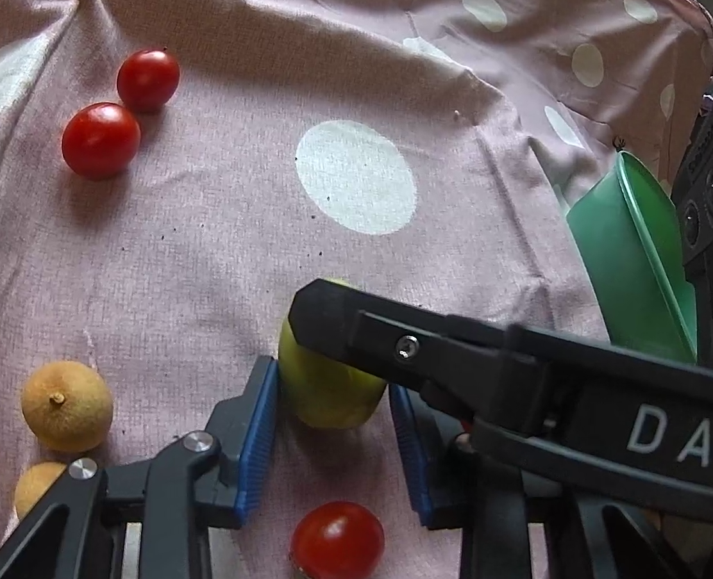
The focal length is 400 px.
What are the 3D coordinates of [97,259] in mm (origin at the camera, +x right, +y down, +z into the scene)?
(-85, -9, 109)

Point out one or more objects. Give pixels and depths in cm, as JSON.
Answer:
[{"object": "green round fruit", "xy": [331, 396], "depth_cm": 10.3}, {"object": "green bowl", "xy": [639, 261], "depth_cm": 16.5}]

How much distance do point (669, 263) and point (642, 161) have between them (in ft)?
1.05

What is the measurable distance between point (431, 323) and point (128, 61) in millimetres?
151

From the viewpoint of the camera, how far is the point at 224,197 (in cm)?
14.4

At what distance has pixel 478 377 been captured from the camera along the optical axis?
0.203 ft

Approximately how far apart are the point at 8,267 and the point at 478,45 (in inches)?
17.37

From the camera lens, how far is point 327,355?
95 millimetres

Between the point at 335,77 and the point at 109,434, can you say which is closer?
the point at 109,434

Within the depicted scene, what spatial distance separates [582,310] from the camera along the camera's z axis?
186mm

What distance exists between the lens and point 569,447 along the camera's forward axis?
5.0 centimetres

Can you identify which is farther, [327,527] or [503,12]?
[503,12]

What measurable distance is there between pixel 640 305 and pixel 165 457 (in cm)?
21.3

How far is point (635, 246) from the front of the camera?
0.17 meters

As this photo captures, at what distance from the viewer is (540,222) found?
0.673 feet

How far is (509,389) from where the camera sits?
57 millimetres

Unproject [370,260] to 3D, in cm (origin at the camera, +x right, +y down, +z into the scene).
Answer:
(0.6, -1.2, 16.6)

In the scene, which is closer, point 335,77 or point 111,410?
point 111,410
